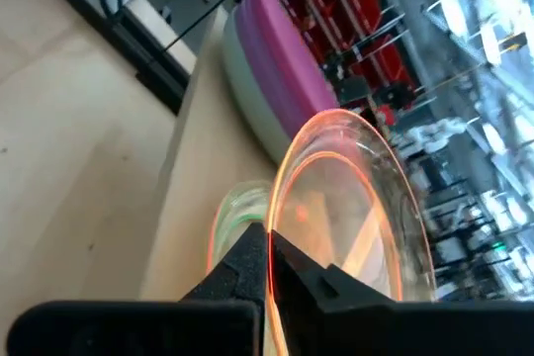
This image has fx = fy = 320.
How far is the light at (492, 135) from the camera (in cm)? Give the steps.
Physical size ≈ 42.9 cm
Opposite edges: (486, 122), (501, 153)
Size in the image = √((501 - 486)² + (153 - 122)²) = 34 px
Depth = focal length · physical size / size in the image = 320 · 42.9 / 34 = 403.8 cm
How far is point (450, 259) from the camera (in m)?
4.257
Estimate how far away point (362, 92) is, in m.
3.430
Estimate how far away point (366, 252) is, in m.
0.167
